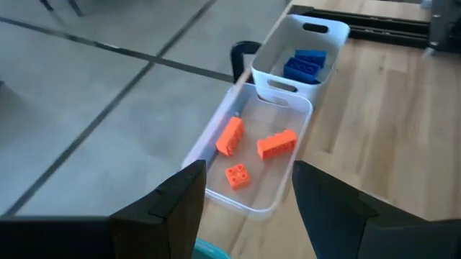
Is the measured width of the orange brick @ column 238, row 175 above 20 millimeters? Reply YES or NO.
YES
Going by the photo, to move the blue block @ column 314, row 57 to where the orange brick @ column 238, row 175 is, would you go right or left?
left
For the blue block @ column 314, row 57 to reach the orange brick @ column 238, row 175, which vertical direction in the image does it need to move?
down
